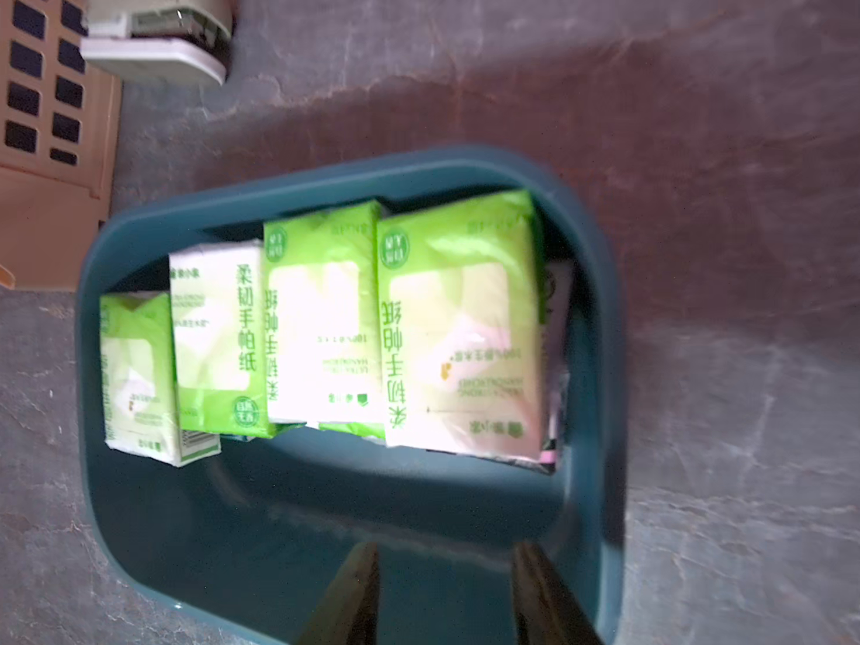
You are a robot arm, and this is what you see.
Q1. Is the green-and-white packet located at (137, 346) sitting left or right of the fingertips? Reply in plain English.
A1. From what I can see, left.

Q2. Along the direction of approach, how far does the green-and-white packet located at (137, 346) lie ahead of the tips? Round it. Reply in plain English.
A2. 10 cm or so.

